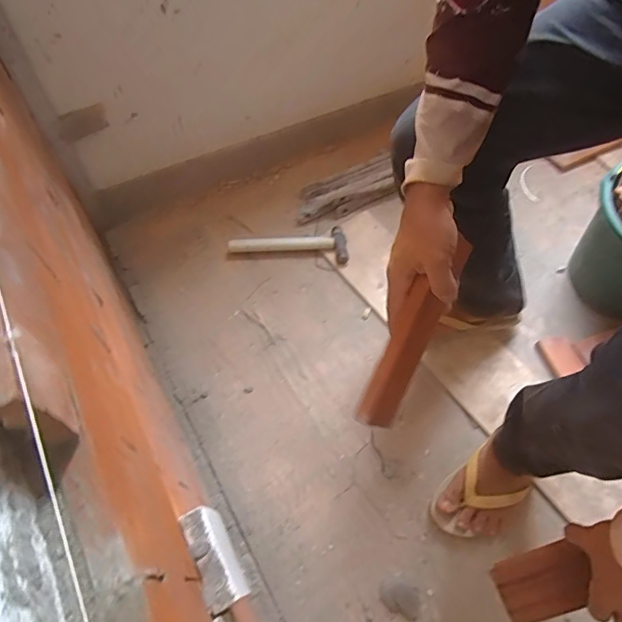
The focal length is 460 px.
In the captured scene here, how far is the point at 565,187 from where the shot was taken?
1.133 meters

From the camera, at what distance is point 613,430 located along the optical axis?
1.360 feet

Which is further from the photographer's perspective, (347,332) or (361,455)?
(347,332)

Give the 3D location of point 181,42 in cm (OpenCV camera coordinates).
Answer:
(-22.6, -46.7, 80.3)

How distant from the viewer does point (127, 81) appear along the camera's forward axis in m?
0.820

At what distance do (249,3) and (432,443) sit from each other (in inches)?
32.76

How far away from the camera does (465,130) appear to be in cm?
45.2

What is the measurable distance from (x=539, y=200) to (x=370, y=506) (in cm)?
82.4

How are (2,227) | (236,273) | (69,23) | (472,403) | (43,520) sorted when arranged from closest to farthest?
(43,520) → (2,227) → (69,23) → (472,403) → (236,273)

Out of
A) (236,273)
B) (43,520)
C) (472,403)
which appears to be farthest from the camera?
(236,273)

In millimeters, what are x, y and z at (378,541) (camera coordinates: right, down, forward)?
(106, 363, 726)

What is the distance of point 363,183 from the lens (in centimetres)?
105.7

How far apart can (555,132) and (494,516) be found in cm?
56.2

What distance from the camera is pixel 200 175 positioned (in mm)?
1044

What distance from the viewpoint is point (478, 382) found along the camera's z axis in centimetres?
87.1

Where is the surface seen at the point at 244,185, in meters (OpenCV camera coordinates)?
(-0.160, -0.300, 1.103)

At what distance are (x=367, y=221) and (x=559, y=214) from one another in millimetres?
456

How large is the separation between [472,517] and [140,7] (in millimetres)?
969

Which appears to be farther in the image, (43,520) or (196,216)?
(196,216)

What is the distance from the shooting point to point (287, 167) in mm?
1146

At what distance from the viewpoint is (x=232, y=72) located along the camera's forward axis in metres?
0.872

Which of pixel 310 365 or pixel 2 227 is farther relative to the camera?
pixel 310 365

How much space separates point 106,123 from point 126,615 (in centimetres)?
84.7
